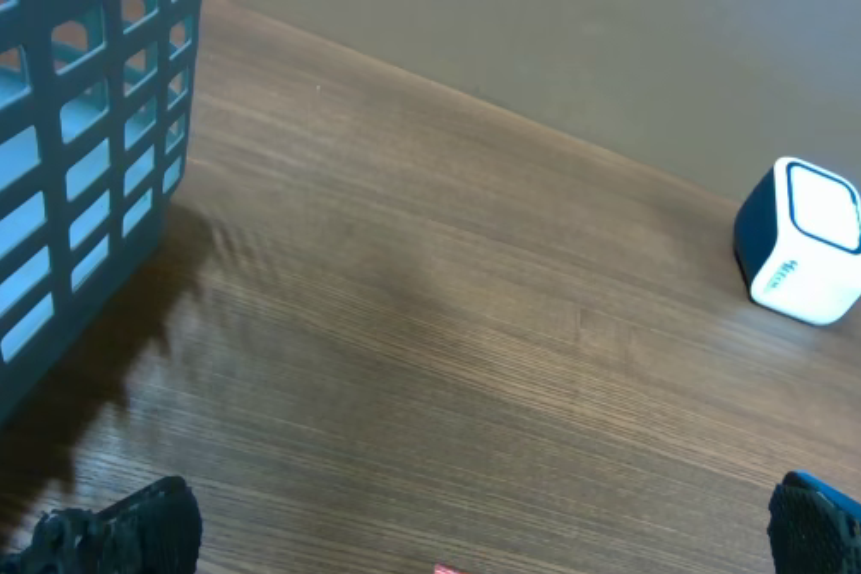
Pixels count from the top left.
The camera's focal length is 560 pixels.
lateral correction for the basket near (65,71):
left by 0.121 m
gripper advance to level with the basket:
0.101 m
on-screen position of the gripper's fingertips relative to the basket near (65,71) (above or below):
below
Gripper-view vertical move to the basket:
up
